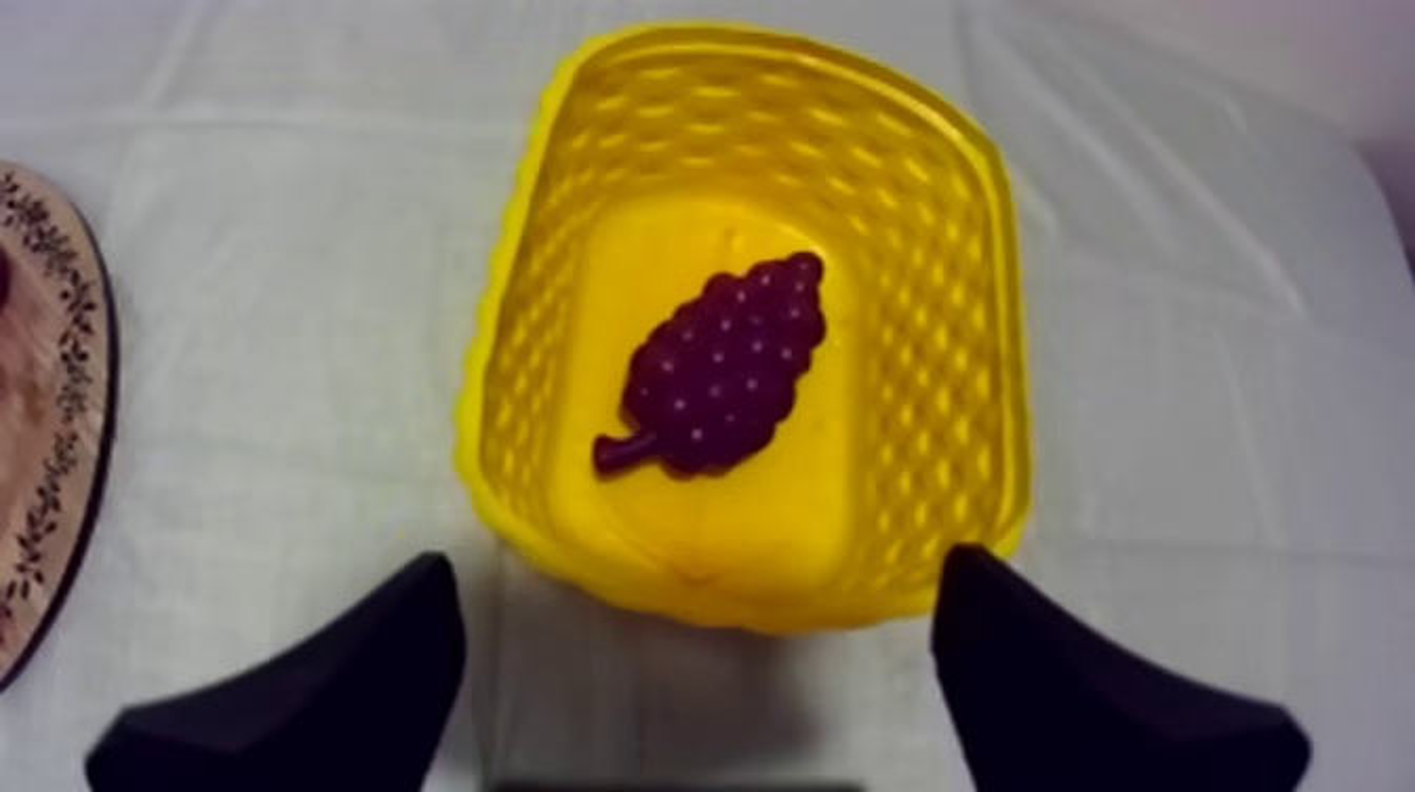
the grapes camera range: 31.3 cm
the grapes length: 9.4 cm
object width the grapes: 6.3 cm
